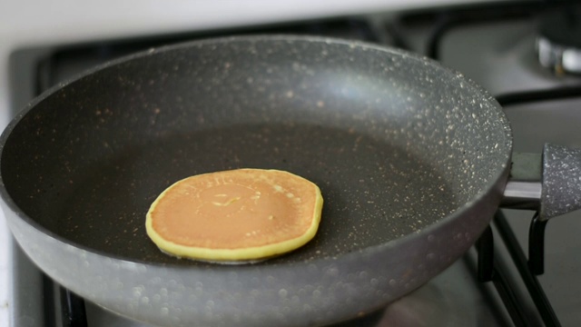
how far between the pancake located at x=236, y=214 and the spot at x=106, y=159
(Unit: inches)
Roughly 4.8 inches.

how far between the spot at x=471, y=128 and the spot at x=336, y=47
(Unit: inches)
Roughly 4.5 inches.

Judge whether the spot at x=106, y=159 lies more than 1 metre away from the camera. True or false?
false

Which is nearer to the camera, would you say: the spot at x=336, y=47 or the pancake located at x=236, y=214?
The closer one is the pancake located at x=236, y=214.

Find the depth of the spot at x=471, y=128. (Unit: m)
About 0.642 metres.

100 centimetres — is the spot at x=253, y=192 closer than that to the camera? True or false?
true

